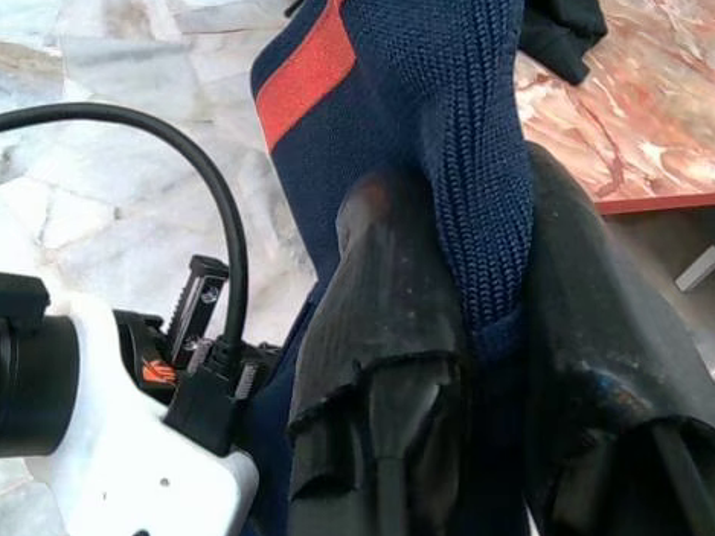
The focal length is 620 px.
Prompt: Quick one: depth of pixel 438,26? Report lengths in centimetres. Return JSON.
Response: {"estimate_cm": 6.5}

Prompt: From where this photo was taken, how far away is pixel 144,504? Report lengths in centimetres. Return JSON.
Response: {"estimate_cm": 21.3}

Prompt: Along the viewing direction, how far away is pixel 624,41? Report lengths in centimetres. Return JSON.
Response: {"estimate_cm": 77.0}

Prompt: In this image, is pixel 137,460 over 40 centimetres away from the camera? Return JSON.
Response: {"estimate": false}

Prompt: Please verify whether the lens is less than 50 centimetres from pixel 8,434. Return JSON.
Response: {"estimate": true}

